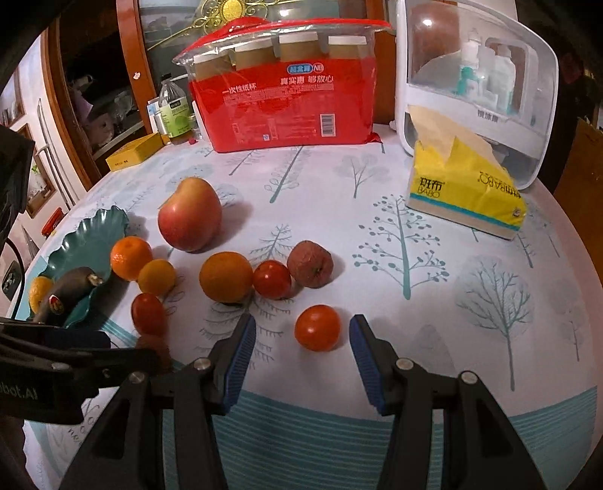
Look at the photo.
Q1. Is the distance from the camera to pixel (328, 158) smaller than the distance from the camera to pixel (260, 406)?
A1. nope

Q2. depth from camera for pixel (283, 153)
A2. 33.1 cm

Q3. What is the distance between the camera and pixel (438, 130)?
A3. 17.9 cm

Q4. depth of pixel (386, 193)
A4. 24.0 cm

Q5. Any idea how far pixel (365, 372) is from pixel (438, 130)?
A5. 23.1 cm

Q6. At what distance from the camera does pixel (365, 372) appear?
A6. 8.6 cm

